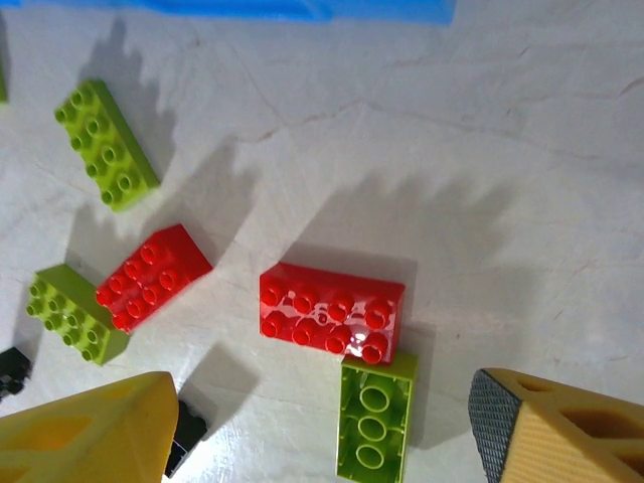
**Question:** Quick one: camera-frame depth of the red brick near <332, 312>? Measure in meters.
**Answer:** Roughly 0.17 meters.

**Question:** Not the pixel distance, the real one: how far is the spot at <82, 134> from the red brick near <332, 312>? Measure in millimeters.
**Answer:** Roughly 161 millimeters.

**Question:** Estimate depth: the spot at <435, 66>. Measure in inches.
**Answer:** Roughly 6 inches.

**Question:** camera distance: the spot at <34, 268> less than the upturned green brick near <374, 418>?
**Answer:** No.

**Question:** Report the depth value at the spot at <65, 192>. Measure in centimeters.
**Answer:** Roughly 24 centimeters.

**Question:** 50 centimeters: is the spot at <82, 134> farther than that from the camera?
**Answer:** No.

